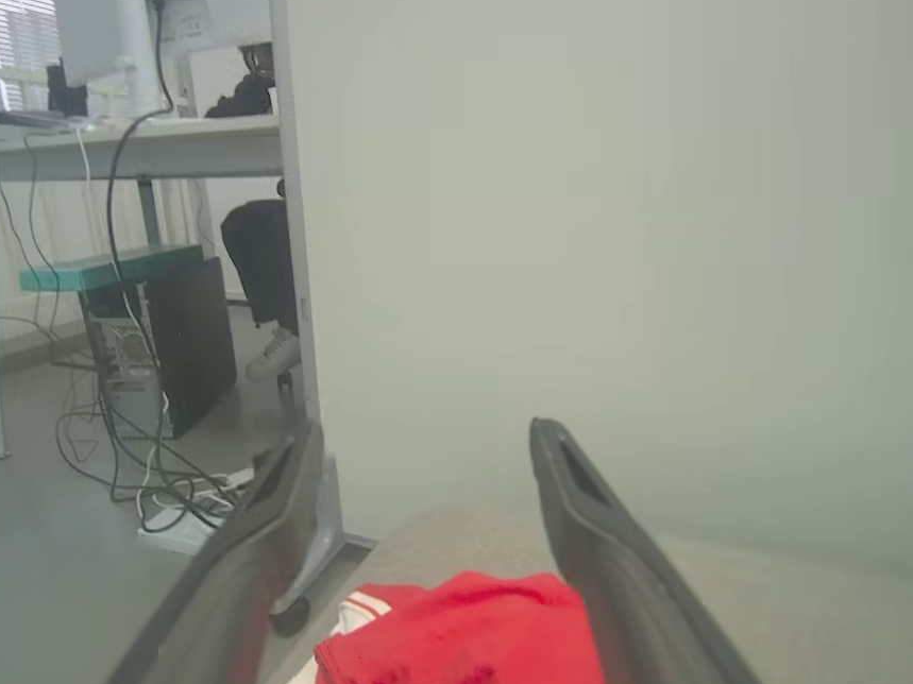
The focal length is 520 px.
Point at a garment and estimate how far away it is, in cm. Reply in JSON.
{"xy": [257, 219], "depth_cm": 148.5}
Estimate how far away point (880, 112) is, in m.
0.50
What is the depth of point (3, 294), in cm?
208.2
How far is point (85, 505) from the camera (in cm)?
119.9
